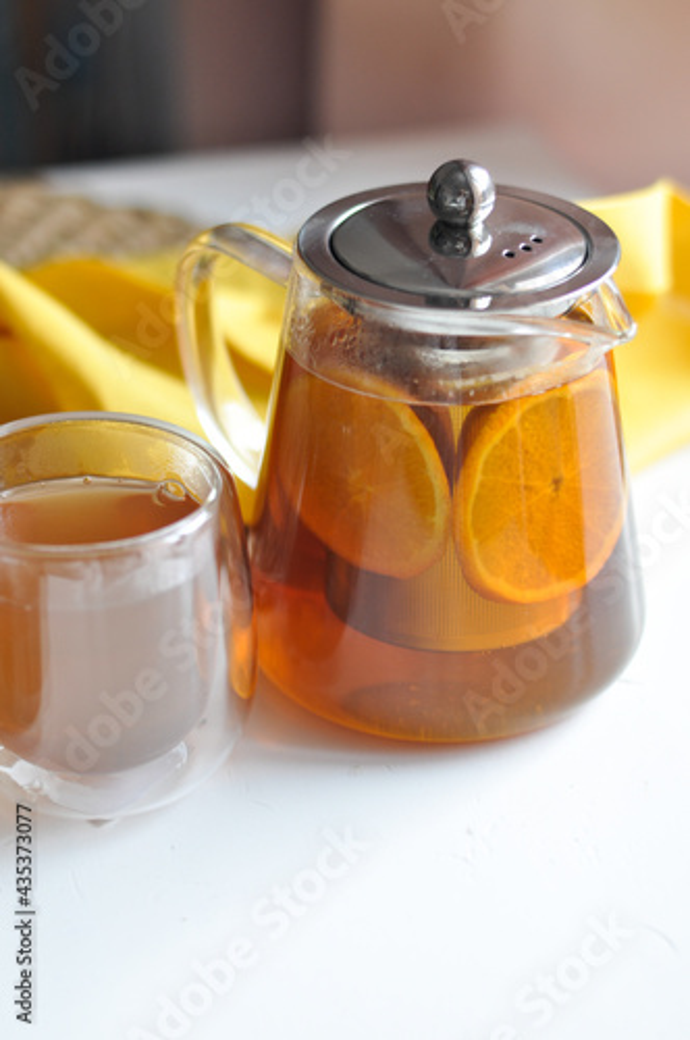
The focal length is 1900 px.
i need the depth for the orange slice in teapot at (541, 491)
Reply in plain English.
The image puts the orange slice in teapot at (541, 491) at a depth of 50.3 cm.

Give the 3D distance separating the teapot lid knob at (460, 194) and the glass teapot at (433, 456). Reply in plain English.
From the teapot lid knob at (460, 194) to the glass teapot at (433, 456) it is 6.8 cm.

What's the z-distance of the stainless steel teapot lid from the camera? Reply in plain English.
In camera coordinates, the stainless steel teapot lid has a depth of 49.6 cm.

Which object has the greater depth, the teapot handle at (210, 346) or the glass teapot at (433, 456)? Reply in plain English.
As for the teapot handle at (210, 346) and the glass teapot at (433, 456), the farther away is the teapot handle.

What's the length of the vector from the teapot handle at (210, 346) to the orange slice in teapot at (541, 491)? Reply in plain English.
The teapot handle at (210, 346) and the orange slice in teapot at (541, 491) sit about 13.8 cm from each other.

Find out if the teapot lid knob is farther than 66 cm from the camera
no

